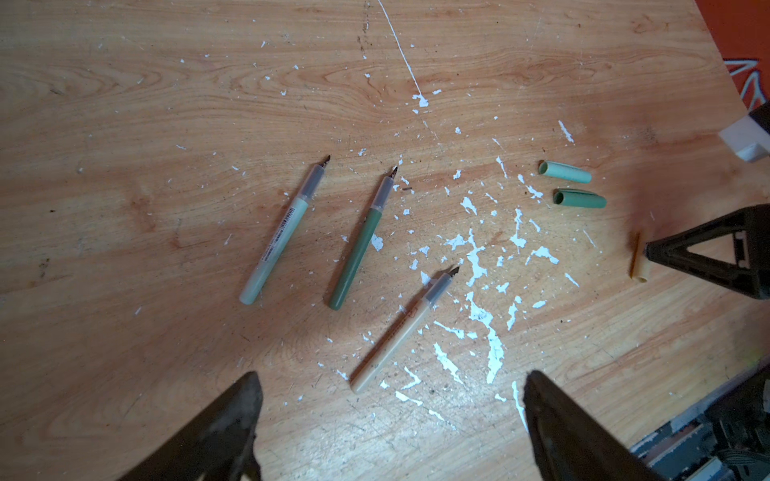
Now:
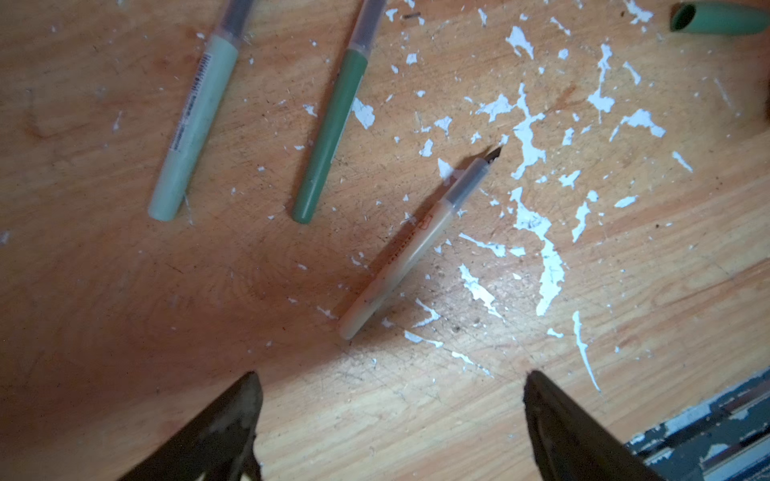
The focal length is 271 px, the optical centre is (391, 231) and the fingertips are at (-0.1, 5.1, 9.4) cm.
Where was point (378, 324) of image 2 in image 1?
[378, 385]
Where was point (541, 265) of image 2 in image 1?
[488, 346]
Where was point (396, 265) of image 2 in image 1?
[393, 341]
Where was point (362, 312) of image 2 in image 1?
[369, 374]
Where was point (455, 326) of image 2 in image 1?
[431, 389]
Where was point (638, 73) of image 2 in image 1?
[538, 225]
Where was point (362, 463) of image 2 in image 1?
out of view
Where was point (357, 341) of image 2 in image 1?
[362, 398]
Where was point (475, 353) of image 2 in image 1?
[445, 411]
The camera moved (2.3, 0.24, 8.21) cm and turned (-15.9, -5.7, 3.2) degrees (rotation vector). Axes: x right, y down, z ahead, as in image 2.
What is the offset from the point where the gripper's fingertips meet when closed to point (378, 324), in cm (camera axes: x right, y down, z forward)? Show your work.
Same point in image 1: (378, 385)
Lens distortion: small
Corrected for the turn = (378, 385) rotated by (15.9, 5.7, -3.2) degrees = (411, 297)
Parallax in x = 411 - 378 = 33 px
Pixels from centre = 411 - 391 = 20 px
Depth = (focal length · move right - pixels from centre · move ahead) / parallax = (271 · 2.3 - 20 · 8.21) / 33 = (623.3 - 164.2) / 33 = 459.1 / 33 = 13.9 cm
Right of the camera ≈ -0.7 cm
Down from the camera ≈ 4.5 cm
From the fingertips = (right, down, depth) - fingertips = (-0.7, 4.5, 13.9) - (-0.1, 5.1, 9.4) = (-0.6, -0.6, 4.5) cm
Between the fingers? no
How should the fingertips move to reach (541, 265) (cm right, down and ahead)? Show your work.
Same point in image 1: (488, 346)
Lens distortion: small
Corrected for the turn = (488, 346) rotated by (15.9, 5.7, -3.2) degrees = (516, 262)
Parallax in x = 516 - 541 = -25 px
Pixels from centre = 516 - 391 = 125 px
Depth = (focal length · move right - pixels from centre · move ahead) / parallax = (271 · 2.3 - 125 · 8.21) / (-25) = (623.3 - 1026.25) / (-25) = -402.95 / (-25) = 16.1 cm
Right of the camera = (x - centre x) · depth / focal length = (541 - 391) · 16.1 / 271 = 8.9 cm
Down from the camera = (y - centre y) · depth / focal length = (265 - 231) · 16.1 / 271 = 2.0 cm
From the fingertips = (right, down, depth) - fingertips = (8.9, 2.0, 16.1) - (-0.1, 5.1, 9.4) = (9.0, -3.1, 6.7) cm
Between the fingers? no
